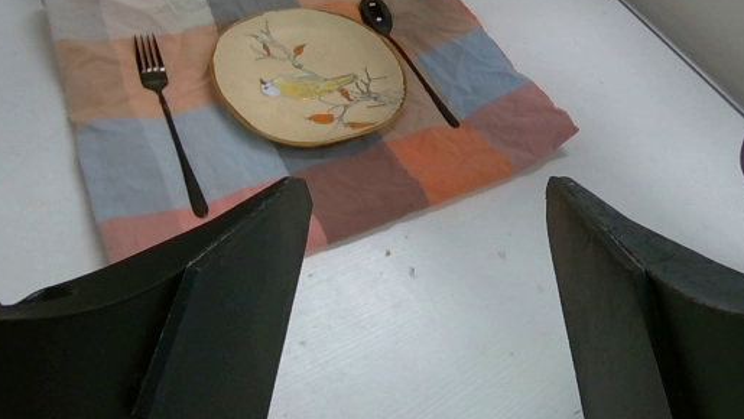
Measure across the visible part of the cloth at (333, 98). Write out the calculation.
Actual span ≈ 46.1 cm
Opposite edges: (74, 124), (530, 80)
Apparent span = √((530 − 74)² + (124 − 80)²) = 458 px
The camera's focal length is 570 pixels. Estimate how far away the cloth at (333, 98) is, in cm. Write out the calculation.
Depth = focal length × actual span ÷ apparent span = 570 × 46.1 ÷ 458 = 57.4 cm
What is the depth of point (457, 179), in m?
0.561
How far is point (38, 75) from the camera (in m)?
0.517
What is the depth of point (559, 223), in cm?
13.1
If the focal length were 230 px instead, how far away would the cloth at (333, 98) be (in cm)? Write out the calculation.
Depth = focal length × actual span ÷ apparent span = 230 × 46.1 ÷ 458 = 23.2 cm
